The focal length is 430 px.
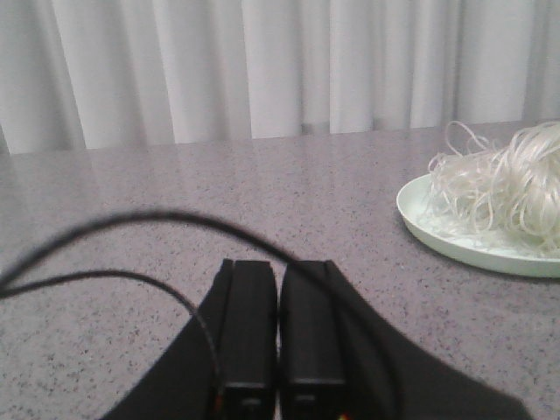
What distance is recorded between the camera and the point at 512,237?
32.6 centimetres

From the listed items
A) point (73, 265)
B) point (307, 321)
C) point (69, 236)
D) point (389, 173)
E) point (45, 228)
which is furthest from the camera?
point (389, 173)

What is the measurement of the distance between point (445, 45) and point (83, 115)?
590mm

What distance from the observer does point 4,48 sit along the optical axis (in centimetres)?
66.9

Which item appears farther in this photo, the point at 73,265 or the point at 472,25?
the point at 472,25

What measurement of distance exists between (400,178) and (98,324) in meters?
0.35

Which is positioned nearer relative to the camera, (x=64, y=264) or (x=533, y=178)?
(x=533, y=178)

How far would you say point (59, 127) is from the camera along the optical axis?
2.444 feet

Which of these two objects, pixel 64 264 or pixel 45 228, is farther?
pixel 45 228

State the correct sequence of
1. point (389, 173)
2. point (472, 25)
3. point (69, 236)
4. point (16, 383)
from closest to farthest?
point (16, 383), point (69, 236), point (389, 173), point (472, 25)

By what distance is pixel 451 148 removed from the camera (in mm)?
565

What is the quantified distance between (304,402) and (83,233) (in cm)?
37.6

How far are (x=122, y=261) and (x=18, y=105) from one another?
490mm

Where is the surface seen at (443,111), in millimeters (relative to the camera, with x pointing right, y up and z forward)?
(267, 130, 708)

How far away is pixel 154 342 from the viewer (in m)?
0.27

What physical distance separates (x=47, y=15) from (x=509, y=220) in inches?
27.60

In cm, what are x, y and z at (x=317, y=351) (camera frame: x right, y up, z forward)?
(0.7, -3.1, 8.4)

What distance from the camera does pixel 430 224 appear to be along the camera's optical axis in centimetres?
38.0

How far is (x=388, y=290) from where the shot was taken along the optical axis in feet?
0.98

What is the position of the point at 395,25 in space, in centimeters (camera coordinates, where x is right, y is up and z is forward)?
(17.9, 25.7, 67.3)

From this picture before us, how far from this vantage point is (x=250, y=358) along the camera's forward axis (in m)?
0.08

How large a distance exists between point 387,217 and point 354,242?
2.28 inches

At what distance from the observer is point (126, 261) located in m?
0.37
